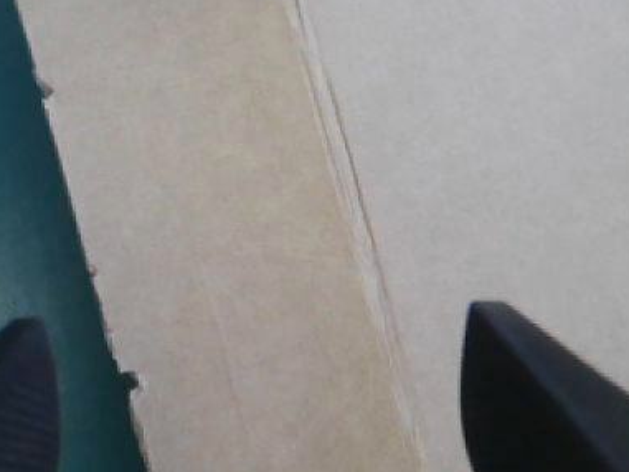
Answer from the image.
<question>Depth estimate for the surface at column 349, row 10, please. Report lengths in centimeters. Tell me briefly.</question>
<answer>About 28.8 centimetres from the camera.</answer>
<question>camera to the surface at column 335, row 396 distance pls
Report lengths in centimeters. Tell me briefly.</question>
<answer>Estimated at 27.9 centimetres.</answer>
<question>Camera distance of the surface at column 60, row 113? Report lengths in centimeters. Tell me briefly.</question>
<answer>Close to 22.5 centimetres.</answer>
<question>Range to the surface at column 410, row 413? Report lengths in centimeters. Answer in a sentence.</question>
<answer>The surface at column 410, row 413 sits about 30.1 centimetres away.</answer>
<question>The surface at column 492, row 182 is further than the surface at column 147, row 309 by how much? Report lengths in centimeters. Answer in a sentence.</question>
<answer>The surface at column 492, row 182 sits 6.0 centimetres further back.</answer>
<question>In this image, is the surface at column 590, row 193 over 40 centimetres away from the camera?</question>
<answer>Nope.</answer>
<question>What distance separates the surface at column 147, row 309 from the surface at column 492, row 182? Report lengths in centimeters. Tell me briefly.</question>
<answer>13.3 centimetres or so.</answer>
